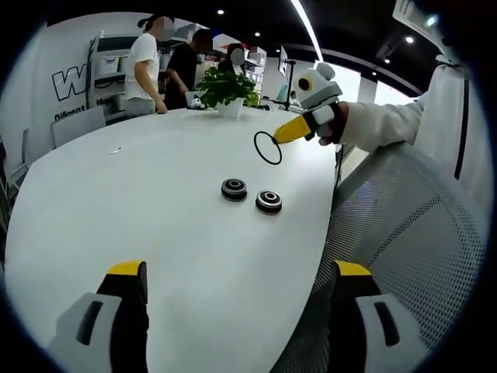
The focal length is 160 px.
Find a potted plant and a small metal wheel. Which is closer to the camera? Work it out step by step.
Potted plant: at (227, 89), depth ≈ 75.3 cm
Small metal wheel: at (234, 188), depth ≈ 26.3 cm
Comparison: 26.3 < 75.3
Closer to the camera: small metal wheel
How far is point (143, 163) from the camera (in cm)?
33.7
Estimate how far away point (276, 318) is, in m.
0.122
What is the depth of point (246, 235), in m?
0.210
